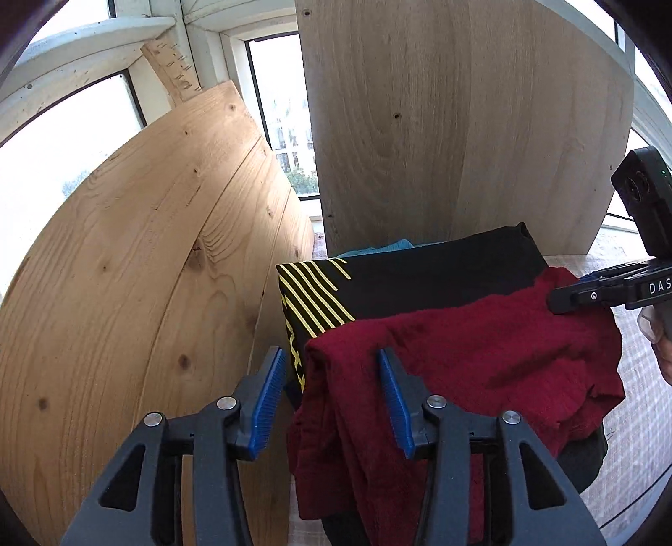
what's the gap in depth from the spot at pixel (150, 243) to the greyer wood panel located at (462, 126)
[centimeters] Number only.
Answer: 8.9
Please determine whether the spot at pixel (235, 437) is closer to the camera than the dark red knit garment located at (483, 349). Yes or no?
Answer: Yes.
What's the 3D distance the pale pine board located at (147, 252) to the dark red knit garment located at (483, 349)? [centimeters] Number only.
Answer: 20.4
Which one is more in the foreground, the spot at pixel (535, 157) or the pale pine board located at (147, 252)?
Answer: pale pine board located at (147, 252)
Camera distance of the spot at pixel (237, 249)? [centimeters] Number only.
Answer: 21.3
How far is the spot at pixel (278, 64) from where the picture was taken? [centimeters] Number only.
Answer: 24.6
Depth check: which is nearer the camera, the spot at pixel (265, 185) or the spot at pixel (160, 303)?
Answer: spot at pixel (160, 303)
